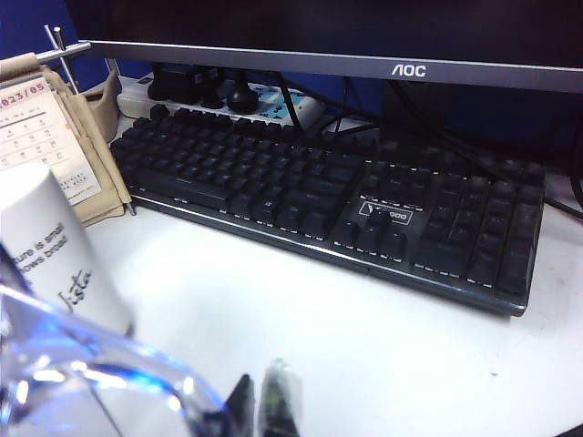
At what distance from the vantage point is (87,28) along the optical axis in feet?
1.248

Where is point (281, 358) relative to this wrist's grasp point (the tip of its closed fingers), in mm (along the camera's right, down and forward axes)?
(-2, 61, 192)

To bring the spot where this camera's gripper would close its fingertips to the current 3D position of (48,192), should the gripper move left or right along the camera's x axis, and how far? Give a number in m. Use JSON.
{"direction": "left", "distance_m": 0.124}

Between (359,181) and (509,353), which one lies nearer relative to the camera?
(509,353)

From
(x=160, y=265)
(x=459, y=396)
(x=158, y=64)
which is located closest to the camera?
(x=459, y=396)

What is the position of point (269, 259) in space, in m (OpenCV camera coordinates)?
(-0.024, 0.037, 0.360)

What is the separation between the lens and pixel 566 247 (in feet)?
1.135

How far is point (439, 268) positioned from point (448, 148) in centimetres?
12.8

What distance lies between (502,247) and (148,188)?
1.042 feet

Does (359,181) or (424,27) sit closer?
(424,27)

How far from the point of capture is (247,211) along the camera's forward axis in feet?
1.177

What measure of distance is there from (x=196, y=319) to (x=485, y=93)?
35.0 centimetres

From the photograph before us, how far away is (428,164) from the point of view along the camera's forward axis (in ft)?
1.172

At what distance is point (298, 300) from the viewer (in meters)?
0.324

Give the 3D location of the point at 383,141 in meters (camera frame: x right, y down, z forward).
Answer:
(0.082, -0.071, 0.387)

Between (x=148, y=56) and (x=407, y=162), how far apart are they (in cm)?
25.0

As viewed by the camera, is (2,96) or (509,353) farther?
(2,96)

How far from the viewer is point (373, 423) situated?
25.1 centimetres

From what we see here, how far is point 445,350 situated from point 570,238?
166 millimetres

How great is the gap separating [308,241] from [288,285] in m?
0.039

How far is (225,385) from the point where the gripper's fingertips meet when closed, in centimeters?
19.8

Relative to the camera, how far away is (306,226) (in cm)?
33.6

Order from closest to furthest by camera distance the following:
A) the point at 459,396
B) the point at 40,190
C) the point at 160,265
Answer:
the point at 40,190 < the point at 459,396 < the point at 160,265

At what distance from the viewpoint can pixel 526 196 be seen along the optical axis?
1.030ft

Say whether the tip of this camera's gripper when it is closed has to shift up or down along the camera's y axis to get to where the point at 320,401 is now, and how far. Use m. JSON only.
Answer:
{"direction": "down", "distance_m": 0.080}

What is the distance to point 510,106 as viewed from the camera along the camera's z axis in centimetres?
41.8

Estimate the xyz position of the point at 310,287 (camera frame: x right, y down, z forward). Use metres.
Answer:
(0.011, 0.057, 0.333)
